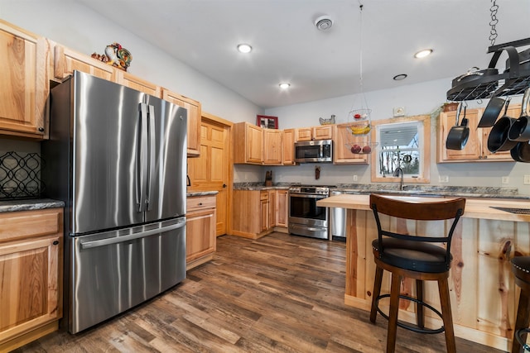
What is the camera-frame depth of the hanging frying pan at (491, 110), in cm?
133.3
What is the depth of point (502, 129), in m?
1.387
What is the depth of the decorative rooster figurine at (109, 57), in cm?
203.9
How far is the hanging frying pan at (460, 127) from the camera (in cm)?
159.1
